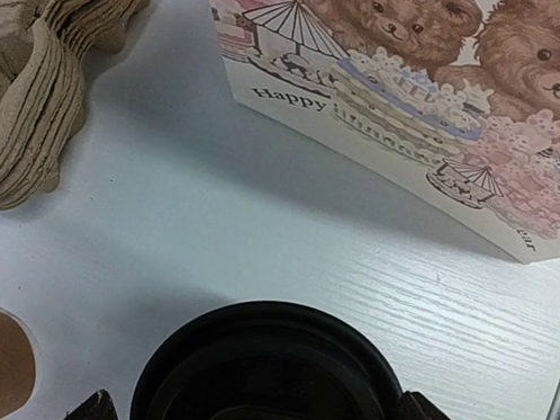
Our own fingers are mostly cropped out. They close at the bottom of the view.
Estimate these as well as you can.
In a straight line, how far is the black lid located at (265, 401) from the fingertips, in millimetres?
5 millimetres
